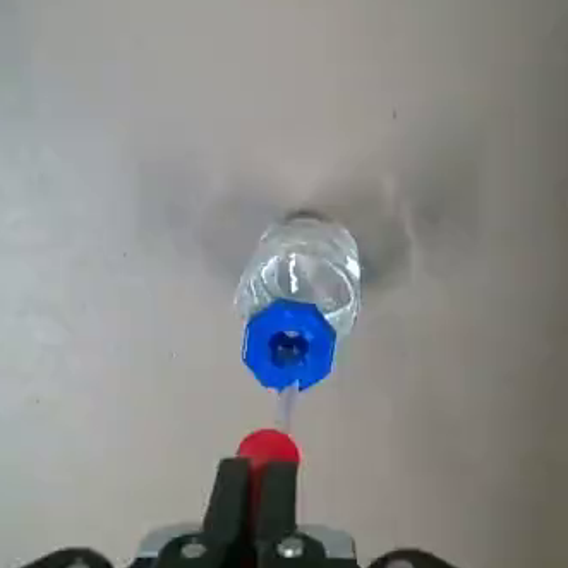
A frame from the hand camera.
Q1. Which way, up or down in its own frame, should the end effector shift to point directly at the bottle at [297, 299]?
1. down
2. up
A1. 2. up

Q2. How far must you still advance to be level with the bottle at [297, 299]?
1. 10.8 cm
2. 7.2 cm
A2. 1. 10.8 cm

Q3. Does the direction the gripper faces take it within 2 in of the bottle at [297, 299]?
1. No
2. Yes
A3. 2. Yes

